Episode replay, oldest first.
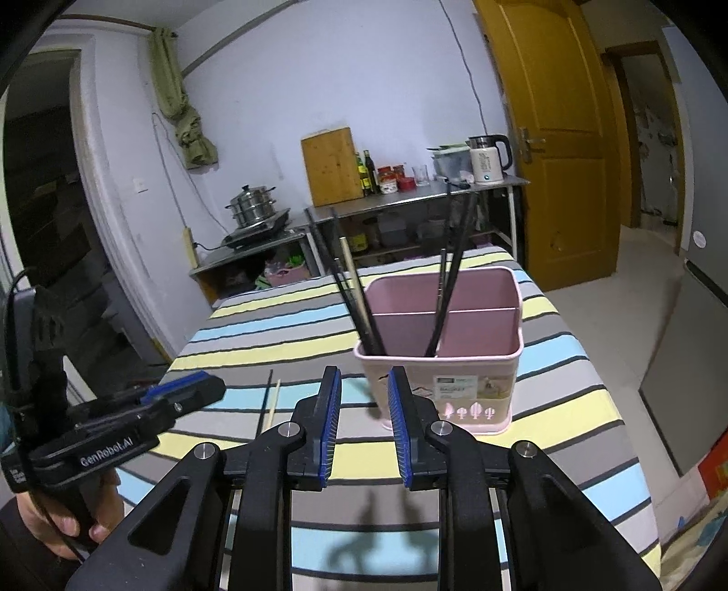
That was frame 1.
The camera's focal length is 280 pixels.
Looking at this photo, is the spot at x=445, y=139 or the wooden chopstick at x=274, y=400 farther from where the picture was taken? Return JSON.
{"value": "spot at x=445, y=139"}
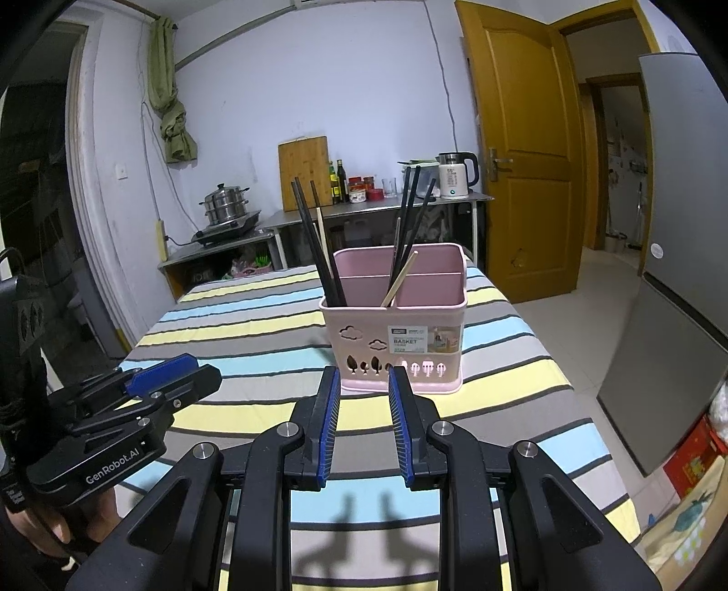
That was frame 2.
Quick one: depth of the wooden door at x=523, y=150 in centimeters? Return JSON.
{"value_cm": 120.1}
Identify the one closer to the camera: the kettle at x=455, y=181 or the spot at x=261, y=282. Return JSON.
{"value": "spot at x=261, y=282"}
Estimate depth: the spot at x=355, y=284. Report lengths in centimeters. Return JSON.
{"value_cm": 30.8}
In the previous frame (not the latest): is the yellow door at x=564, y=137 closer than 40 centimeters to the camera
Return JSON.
{"value": false}
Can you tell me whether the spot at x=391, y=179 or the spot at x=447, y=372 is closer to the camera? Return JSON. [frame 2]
{"value": "spot at x=447, y=372"}
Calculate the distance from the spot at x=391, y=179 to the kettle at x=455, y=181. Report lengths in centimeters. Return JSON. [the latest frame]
{"value_cm": 45.7}
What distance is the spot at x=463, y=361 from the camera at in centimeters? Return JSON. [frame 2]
{"value_cm": 33.1}
